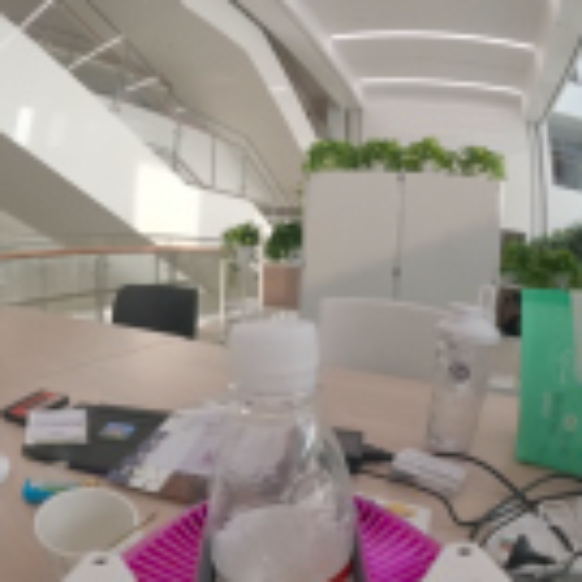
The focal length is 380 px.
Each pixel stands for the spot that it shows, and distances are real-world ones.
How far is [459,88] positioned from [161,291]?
7641 mm

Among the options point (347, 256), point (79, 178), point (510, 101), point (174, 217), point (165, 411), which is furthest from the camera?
point (510, 101)

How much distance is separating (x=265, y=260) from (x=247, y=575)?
10.749 feet

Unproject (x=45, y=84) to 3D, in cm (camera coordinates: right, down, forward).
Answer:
(-245.8, -229.2, 276.6)

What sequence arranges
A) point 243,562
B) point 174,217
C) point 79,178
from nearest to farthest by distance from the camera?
point 243,562, point 79,178, point 174,217

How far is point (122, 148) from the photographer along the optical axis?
390.1 cm

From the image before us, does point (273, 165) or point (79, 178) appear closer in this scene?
point (79, 178)

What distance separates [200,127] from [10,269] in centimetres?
355.0

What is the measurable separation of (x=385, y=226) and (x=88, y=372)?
240.6 cm

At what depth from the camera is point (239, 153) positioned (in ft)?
20.029

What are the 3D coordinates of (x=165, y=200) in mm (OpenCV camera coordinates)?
(-1573, -1201, 4555)

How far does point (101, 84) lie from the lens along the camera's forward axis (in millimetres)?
4042

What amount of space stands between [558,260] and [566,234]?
2.530m

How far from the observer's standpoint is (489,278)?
2.478 metres

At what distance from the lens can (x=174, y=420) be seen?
50.7 cm

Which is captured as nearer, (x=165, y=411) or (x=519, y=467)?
(x=519, y=467)

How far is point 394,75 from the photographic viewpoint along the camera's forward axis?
646.9cm

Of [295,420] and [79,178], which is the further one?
[79,178]

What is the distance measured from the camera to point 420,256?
2657mm

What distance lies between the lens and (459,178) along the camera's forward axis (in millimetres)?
2519

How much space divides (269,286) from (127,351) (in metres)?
2.377

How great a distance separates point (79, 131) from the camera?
10.924ft

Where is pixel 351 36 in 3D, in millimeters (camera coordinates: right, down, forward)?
(1047, -4508, 5339)
